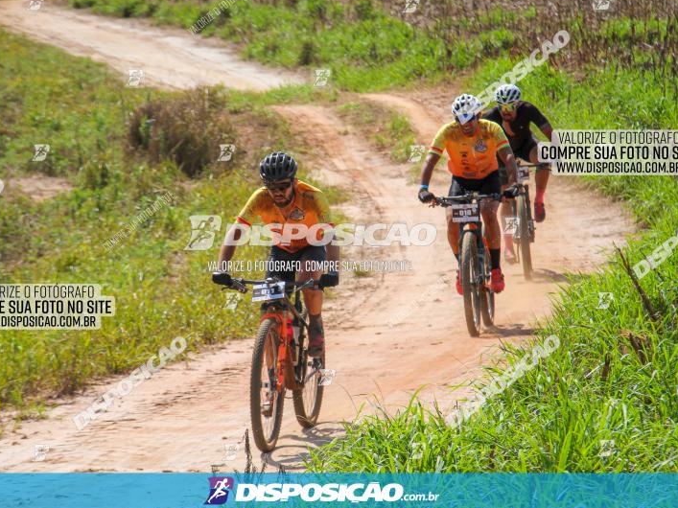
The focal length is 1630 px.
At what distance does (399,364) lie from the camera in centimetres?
1734

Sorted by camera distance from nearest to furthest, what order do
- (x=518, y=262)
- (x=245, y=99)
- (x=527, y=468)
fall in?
1. (x=527, y=468)
2. (x=518, y=262)
3. (x=245, y=99)

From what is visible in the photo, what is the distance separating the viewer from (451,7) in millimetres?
49967

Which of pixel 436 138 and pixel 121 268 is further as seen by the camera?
pixel 121 268

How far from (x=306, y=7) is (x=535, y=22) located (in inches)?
658

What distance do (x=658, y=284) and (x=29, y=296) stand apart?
11.4 m

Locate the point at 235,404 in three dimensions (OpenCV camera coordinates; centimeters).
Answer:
(-104, 150, 1624)

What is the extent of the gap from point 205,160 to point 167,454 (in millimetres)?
20824

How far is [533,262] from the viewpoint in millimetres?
23657

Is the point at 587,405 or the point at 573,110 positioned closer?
the point at 587,405

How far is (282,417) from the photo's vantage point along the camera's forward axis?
48.7 feet

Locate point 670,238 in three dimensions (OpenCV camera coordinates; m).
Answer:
(3.53, -0.17, 17.35)

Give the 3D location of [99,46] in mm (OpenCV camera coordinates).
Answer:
(-8558, -7411, 57930)

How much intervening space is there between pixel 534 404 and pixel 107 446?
480 centimetres

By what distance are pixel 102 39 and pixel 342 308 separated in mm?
39067

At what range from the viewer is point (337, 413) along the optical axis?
49.8 ft

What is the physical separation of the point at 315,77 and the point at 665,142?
24.3 metres

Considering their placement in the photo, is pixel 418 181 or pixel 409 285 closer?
pixel 409 285

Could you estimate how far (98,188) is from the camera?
33695 millimetres

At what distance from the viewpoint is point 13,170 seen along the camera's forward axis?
35.6m

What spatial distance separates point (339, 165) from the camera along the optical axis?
34.9 metres

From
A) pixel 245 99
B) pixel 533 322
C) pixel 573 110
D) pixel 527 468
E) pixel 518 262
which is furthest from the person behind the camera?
pixel 245 99

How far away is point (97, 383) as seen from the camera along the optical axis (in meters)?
18.2
